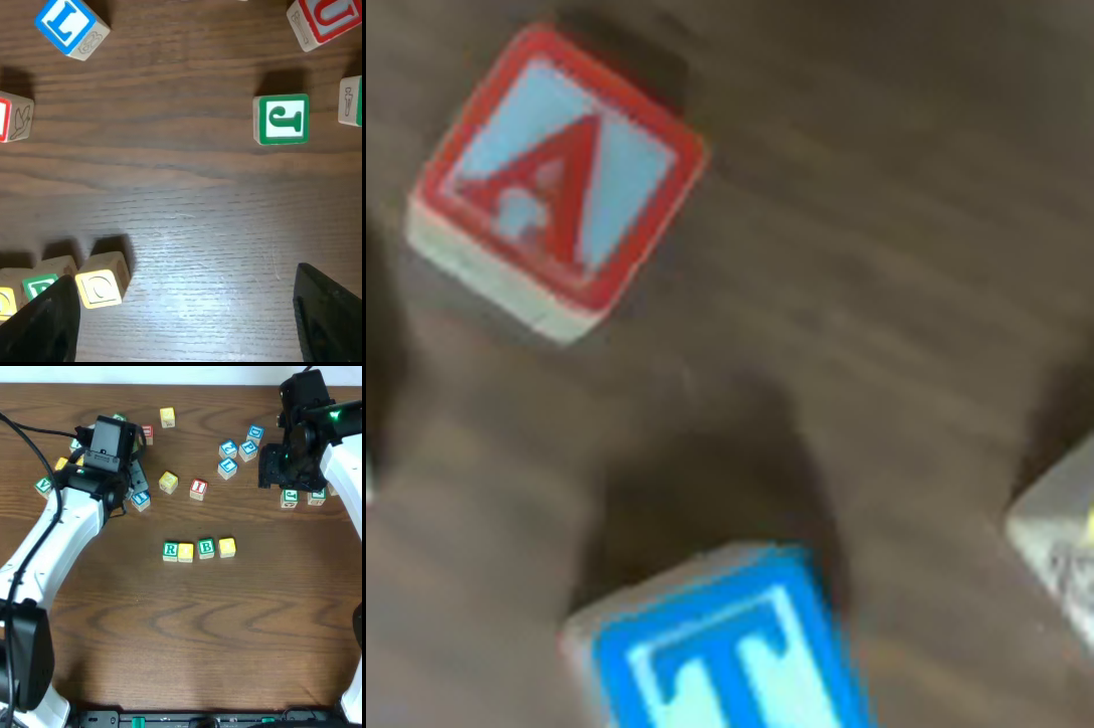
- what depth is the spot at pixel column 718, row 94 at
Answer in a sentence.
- Its depth is about 22.9 cm.
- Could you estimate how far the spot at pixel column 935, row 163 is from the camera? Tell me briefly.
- 23.7 cm from the camera.
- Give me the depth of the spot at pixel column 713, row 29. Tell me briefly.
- 23.0 cm from the camera.
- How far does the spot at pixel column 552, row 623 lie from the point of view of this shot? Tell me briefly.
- Estimated at 21.7 cm.
